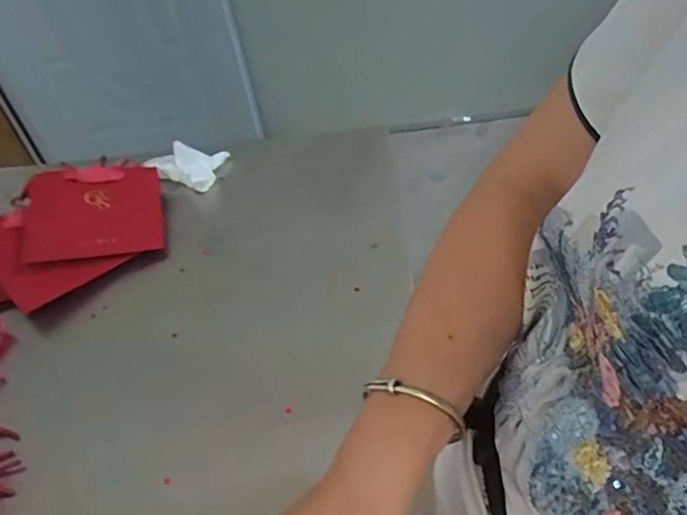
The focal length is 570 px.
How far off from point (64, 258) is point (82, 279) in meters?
0.031

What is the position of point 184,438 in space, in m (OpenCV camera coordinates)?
(-0.179, 0.204, 0.641)

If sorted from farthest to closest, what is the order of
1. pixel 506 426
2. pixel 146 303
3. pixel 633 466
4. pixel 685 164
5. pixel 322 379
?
pixel 322 379 → pixel 146 303 → pixel 506 426 → pixel 633 466 → pixel 685 164

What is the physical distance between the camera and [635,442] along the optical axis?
0.219 metres

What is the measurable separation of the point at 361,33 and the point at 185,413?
0.444 metres

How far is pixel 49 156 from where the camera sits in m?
2.210

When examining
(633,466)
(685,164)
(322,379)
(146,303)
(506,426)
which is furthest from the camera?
(322,379)

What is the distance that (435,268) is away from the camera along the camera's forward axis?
32.2 centimetres

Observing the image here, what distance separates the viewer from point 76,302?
0.594m

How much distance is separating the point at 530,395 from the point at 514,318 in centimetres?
4.5

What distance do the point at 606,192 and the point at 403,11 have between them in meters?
0.343

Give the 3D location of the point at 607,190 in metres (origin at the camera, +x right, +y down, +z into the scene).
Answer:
(0.098, -0.025, 0.209)

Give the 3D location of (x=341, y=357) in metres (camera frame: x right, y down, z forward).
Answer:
(-0.002, 0.121, 0.688)

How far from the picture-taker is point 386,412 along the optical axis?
281mm

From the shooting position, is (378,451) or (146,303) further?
(146,303)

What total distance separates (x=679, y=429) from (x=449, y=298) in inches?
5.20

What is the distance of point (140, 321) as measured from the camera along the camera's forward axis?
606 mm

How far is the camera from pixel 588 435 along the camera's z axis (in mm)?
241

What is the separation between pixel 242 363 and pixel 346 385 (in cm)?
13.2

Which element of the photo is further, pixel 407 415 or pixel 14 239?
pixel 14 239

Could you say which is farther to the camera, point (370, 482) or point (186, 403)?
point (186, 403)

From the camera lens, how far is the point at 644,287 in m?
0.192

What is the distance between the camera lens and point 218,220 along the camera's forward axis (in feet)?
2.220
